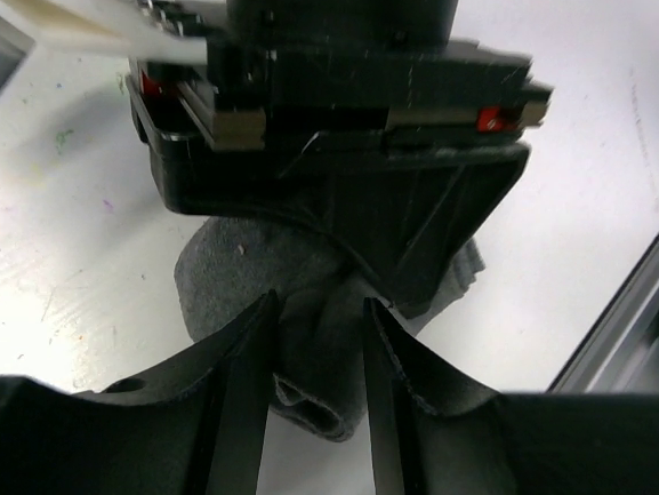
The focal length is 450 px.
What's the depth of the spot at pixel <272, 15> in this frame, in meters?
The depth is 0.092 m.

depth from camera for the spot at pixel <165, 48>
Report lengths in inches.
Somewhere near 3.1 in.

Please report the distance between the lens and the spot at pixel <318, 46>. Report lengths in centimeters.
Roughly 8.2 cm from the viewpoint.

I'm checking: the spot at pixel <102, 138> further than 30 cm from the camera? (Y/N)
N

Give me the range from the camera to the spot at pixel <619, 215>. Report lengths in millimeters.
Around 258 mm.

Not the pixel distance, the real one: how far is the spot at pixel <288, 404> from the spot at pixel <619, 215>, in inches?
Around 8.9 in, point to point.

